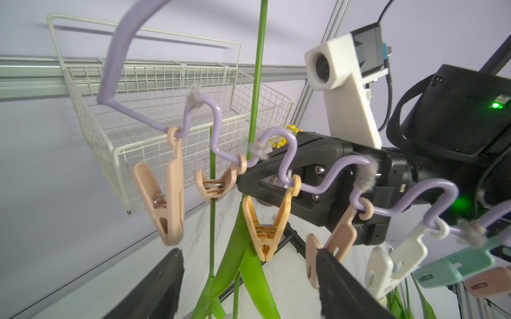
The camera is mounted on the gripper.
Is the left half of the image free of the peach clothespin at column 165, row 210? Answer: no
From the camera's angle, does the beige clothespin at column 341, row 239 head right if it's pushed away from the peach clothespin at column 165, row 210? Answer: yes
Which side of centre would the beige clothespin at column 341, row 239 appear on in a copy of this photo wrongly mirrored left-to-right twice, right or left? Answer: right
